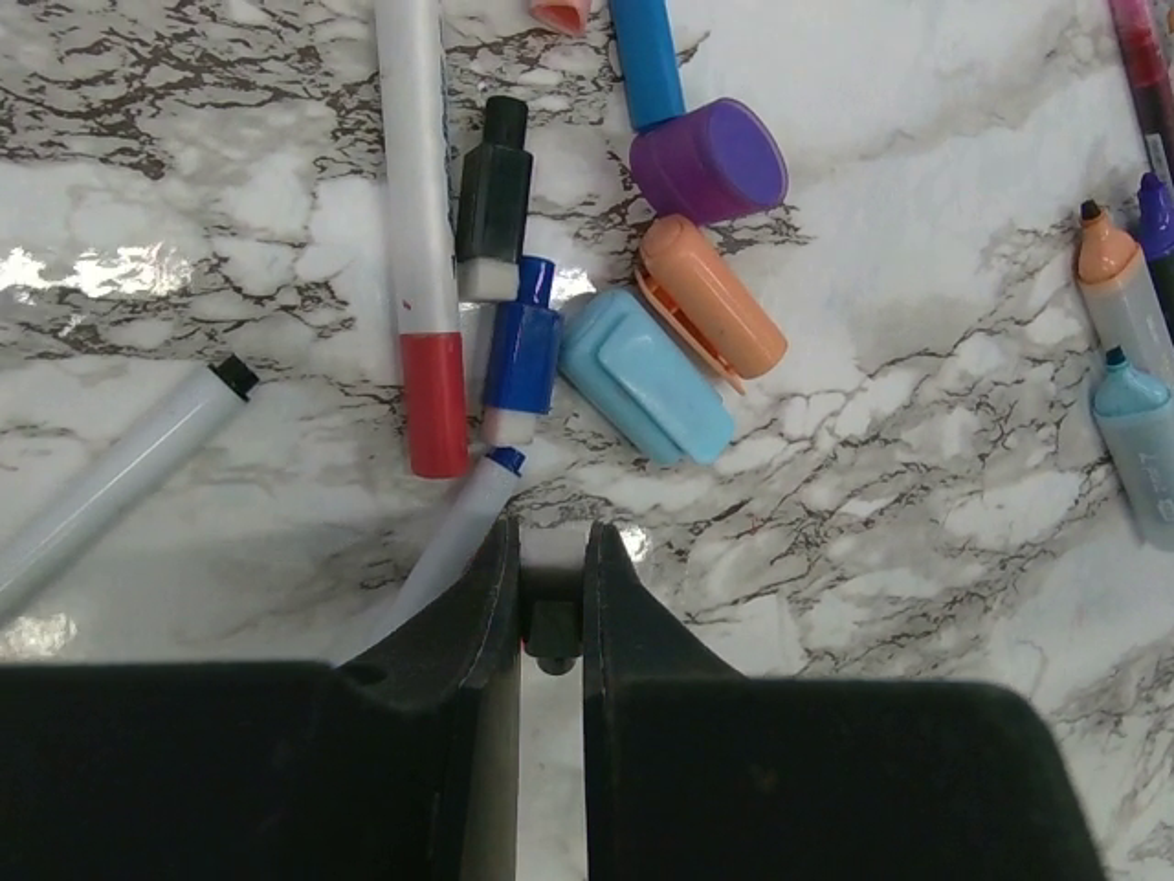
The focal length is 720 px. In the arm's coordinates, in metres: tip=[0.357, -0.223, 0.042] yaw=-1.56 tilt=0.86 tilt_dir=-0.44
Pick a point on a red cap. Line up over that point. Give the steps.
Red cap: at (437, 395)
Going straight down, the gripper lands at: (519, 517)
Offset right in the image ≈ -0.022 m
Offset up in the image ≈ 0.030 m
Image right, in the arm's axes = (cos(yaw), sin(yaw)) = (cos(-1.56), sin(-1.56)) = (0.011, -1.000)
Image up, in the arm's axes = (-sin(yaw), cos(yaw)) = (1.000, 0.011)
Move = offset right × image right + offset up × image up = -0.022 × (0.011, -1.000) + 0.030 × (1.000, 0.011) = (0.030, 0.022) m
New position = tip + move = (0.357, -0.223) + (0.030, 0.022) = (0.387, -0.201) m
Distance to move = √(0.030² + 0.022²) = 0.037 m
Lined up to begin with (within 0.02 m)? 0.037 ≥ 0.02, so no
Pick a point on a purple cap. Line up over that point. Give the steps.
Purple cap: at (707, 160)
Going straight down, the gripper lands at: (519, 517)
Offset right in the image ≈ 0.030 m
Offset up in the image ≈ 0.078 m
Image right, in the arm's axes = (cos(yaw), sin(yaw)) = (cos(-1.56), sin(-1.56)) = (0.011, -1.000)
Image up, in the arm's axes = (-sin(yaw), cos(yaw)) = (1.000, 0.011)
Move = offset right × image right + offset up × image up = 0.030 × (0.011, -1.000) + 0.078 × (1.000, 0.011) = (0.078, -0.029) m
New position = tip + move = (0.357, -0.223) + (0.078, -0.029) = (0.435, -0.252) m
Distance to move = √(0.078² + (-0.029)²) = 0.083 m
Lined up to begin with (within 0.02 m)? 0.083 ≥ 0.02, so no
